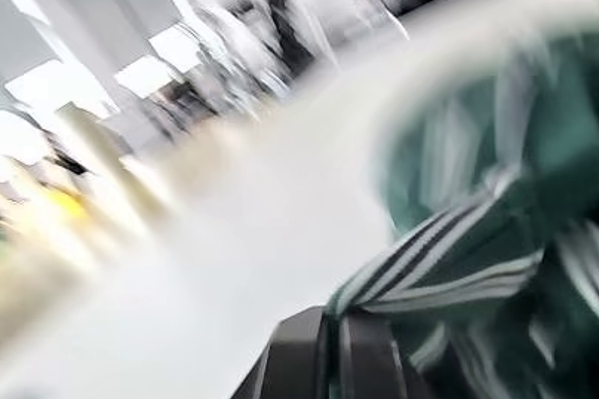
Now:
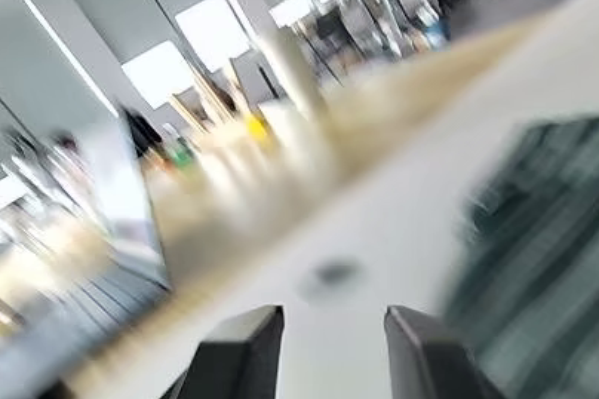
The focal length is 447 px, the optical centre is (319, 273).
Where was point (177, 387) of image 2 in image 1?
on the gripper
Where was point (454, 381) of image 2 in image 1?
on the gripper
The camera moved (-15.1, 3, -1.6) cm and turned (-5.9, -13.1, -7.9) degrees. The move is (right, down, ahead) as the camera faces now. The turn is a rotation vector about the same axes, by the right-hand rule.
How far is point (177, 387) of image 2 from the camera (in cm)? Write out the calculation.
Same point in image 1: it moves with the camera, so can't triangulate
Estimated depth ~ 6.8 cm
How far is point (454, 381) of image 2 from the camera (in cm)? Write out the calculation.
Same point in image 1: it moves with the camera, so can't triangulate
Estimated depth ~ 6.8 cm
